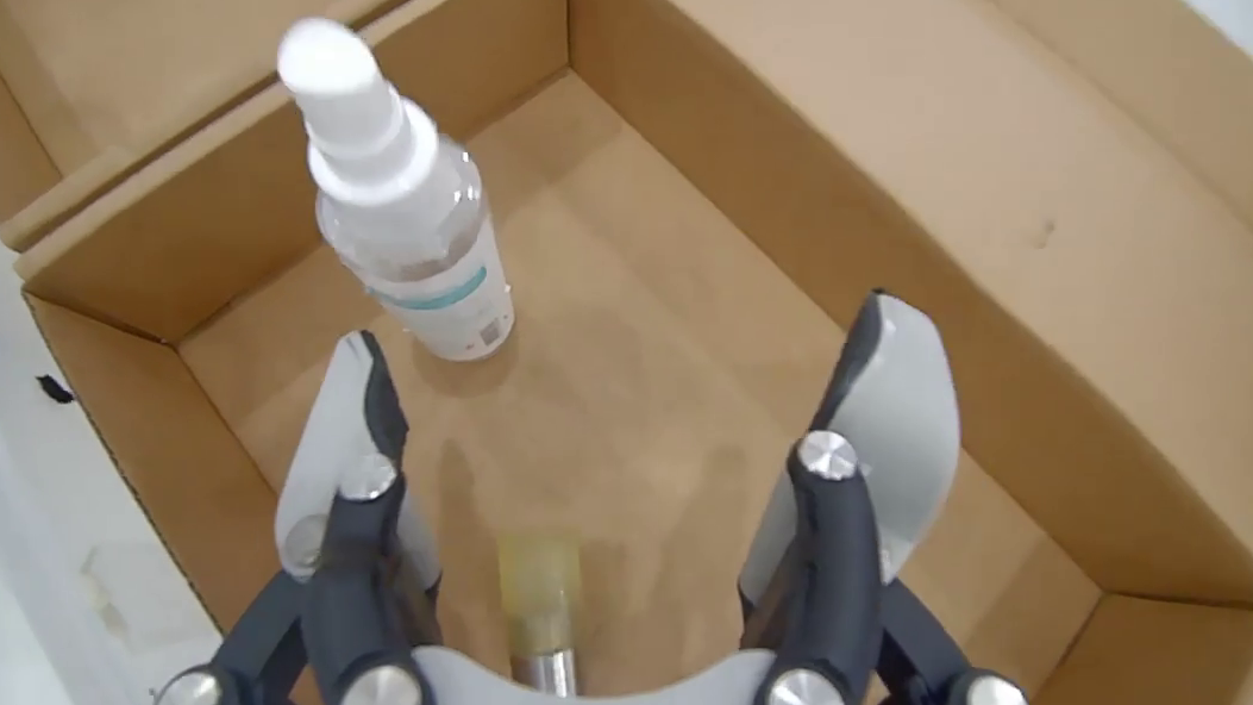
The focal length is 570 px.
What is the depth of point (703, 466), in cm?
20.7
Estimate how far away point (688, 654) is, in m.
0.188
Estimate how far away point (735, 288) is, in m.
0.230
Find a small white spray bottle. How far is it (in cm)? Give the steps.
Location: (403, 210)
Endpoints: (330, 244), (448, 140)
Span in pixels = sqrt((448 - 330)**2 + (244 - 140)**2) = 157 px
True span ~ 3.5 cm
Depth = focal length * true span / span in pixels = 570 * 3.5 / 157 = 12.7 cm
